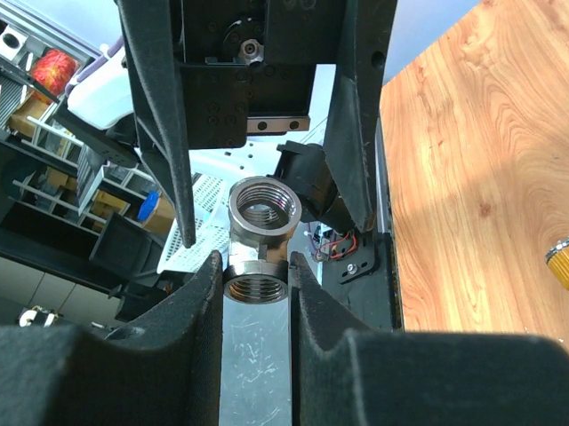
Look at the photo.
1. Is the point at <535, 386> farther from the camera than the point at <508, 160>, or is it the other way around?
point at <508, 160>
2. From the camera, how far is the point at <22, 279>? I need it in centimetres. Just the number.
361.6
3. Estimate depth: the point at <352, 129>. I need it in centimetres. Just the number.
18.3
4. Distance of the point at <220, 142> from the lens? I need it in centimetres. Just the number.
22.1
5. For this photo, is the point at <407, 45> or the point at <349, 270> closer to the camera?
point at <349, 270>
